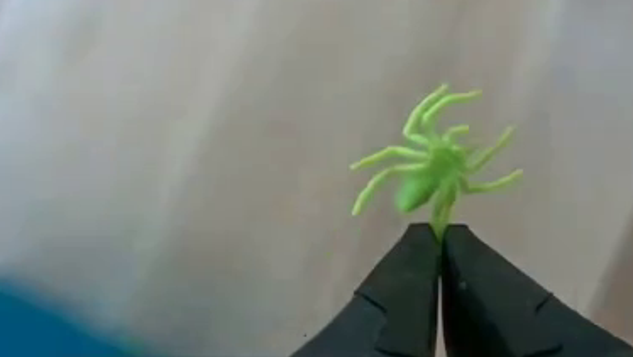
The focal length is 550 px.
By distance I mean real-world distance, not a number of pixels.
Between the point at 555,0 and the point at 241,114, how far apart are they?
4.16 inches

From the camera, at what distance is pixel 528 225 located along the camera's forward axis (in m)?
0.161

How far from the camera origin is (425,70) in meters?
0.168

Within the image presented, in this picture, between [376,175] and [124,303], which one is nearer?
[376,175]

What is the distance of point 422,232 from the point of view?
9.9 centimetres

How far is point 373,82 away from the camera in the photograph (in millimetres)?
172

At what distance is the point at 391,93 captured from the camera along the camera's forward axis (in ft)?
0.560

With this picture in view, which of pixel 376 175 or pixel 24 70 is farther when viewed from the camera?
pixel 24 70

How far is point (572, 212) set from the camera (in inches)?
6.21

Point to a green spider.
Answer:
(434, 166)

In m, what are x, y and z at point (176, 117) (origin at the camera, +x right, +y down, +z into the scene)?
(-0.045, -0.020, 0.189)

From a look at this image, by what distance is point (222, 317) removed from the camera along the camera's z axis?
18.5 centimetres

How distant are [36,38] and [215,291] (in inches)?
4.23

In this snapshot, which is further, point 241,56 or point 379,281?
point 241,56

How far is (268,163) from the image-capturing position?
18.1 centimetres

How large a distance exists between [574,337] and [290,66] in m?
0.135

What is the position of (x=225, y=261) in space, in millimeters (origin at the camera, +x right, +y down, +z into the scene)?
(-29, 27, 185)
